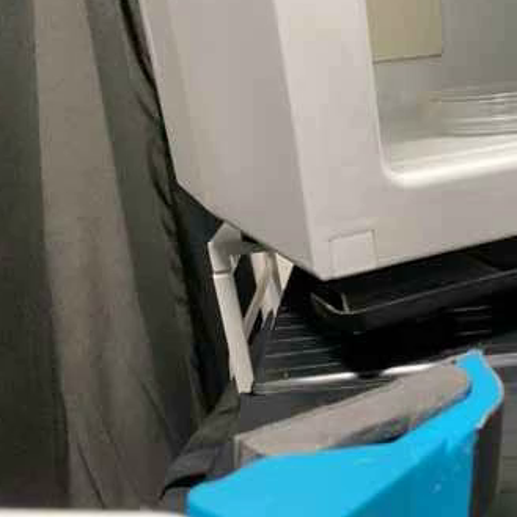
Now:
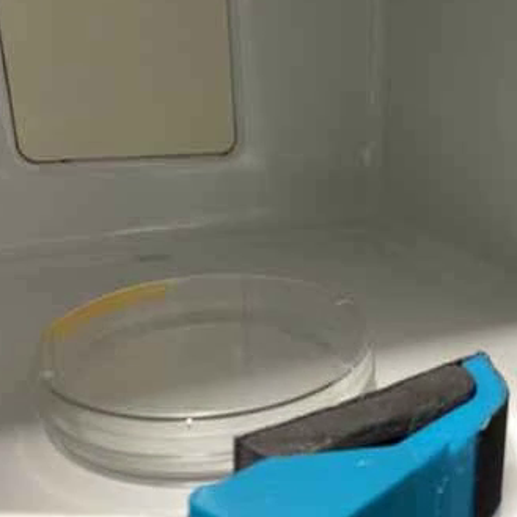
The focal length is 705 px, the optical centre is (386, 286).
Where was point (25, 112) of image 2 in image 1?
hidden
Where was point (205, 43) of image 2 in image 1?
out of view
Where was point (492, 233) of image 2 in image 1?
out of view
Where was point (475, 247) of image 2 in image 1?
out of view
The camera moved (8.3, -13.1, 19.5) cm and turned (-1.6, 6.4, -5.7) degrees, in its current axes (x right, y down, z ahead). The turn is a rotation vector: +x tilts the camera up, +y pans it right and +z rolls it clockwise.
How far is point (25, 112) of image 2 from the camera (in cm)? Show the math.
Match in image 1: hidden, so can't triangulate
Depth ≈ 32.7 cm
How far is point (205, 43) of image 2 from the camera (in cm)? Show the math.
Match in image 1: out of view, so can't triangulate
Depth ≈ 35.3 cm
